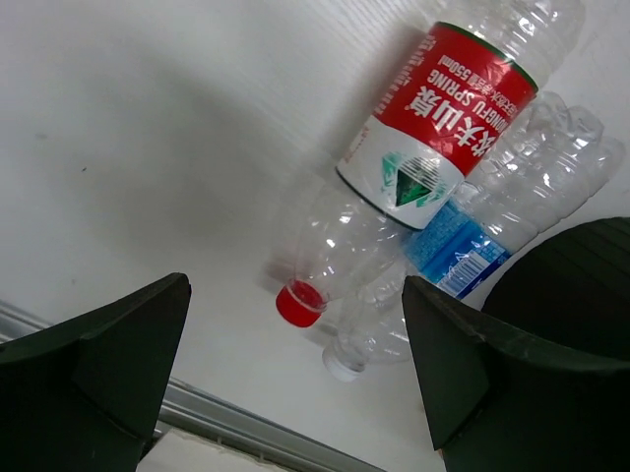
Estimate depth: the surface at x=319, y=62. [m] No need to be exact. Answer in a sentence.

The surface at x=319, y=62 lies at roughly 0.22 meters from the camera.

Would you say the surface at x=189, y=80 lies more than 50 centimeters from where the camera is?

No

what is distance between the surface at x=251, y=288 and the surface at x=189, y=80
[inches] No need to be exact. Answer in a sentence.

The vector from the surface at x=251, y=288 to the surface at x=189, y=80 has a length of 6 inches.

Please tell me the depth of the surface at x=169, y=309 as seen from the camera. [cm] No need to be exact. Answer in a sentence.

From the lens, the surface at x=169, y=309 is about 13 centimeters away.

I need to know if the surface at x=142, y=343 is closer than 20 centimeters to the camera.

Yes

